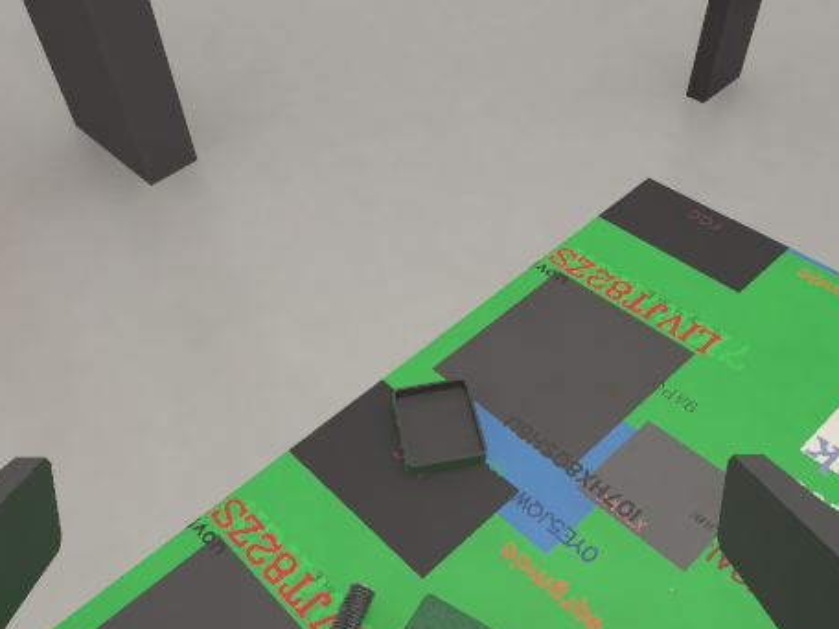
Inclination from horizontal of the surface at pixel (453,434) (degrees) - 0°
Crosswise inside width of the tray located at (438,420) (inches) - 2 in
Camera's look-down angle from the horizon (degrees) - 46°
